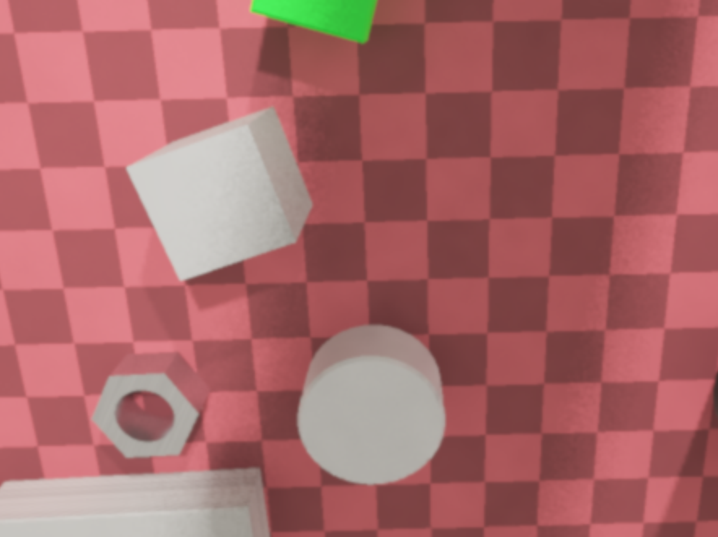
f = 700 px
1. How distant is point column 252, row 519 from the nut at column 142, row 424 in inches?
2.1 inches
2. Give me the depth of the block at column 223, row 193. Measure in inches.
7.6 inches
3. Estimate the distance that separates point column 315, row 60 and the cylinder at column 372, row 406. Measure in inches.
4.4 inches
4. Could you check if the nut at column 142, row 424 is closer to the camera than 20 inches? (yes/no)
yes
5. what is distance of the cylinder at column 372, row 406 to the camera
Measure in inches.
9.1 inches
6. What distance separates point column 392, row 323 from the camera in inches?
9.8 inches
